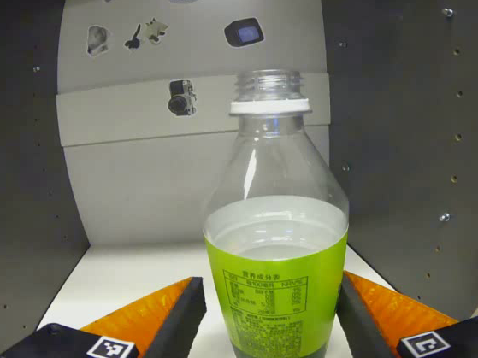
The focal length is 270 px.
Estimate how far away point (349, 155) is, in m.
0.295
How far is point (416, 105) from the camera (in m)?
0.183
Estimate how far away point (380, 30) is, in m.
0.206
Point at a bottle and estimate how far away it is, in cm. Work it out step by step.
Position in the image: (279, 205)
Edges: (203, 221), (347, 231)
Size in pixels = sqrt((347 - 203)**2 + (231 - 221)**2) = 144 px
True size ~ 5.6 cm
Distance = focal length * true size / size in pixels = 270 * 5.6 / 144 = 10.5 cm
